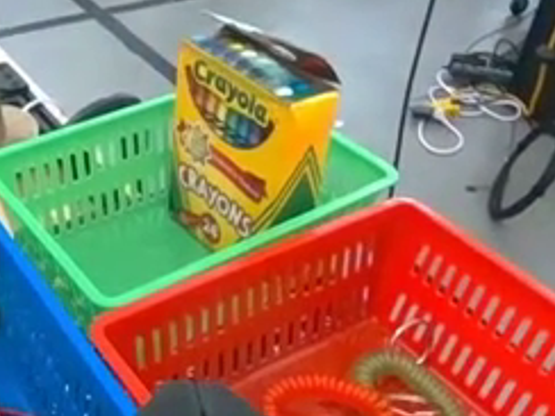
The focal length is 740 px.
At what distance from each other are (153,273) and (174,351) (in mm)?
82

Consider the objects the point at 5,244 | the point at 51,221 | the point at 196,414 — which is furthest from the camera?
the point at 51,221

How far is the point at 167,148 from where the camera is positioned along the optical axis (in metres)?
0.375

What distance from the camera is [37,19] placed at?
9.461ft

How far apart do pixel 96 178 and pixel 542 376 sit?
209 mm

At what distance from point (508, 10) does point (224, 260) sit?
133.36 inches

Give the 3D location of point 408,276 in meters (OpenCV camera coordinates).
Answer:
(0.053, 0.029, 0.323)

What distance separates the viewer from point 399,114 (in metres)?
2.581

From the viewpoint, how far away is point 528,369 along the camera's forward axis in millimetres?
288

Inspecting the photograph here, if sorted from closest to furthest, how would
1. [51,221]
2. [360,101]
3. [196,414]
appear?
[196,414]
[51,221]
[360,101]

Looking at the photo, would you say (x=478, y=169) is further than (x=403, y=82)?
No

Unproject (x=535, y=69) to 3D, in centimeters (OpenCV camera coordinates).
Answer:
(76.0, -41.1, 247.1)

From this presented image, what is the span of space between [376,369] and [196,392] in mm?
211

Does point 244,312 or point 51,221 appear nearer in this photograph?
point 244,312

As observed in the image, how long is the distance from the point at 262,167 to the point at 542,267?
181.5 cm

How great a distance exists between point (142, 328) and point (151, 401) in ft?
0.533

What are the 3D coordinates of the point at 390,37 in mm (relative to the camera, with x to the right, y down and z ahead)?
(410, -651, 3060)

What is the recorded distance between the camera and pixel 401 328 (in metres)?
0.328

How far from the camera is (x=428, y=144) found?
2.439 m

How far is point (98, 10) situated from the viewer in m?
3.020

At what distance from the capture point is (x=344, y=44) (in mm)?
2982

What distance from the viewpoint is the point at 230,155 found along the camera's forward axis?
32.3 cm

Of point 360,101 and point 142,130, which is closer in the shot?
point 142,130
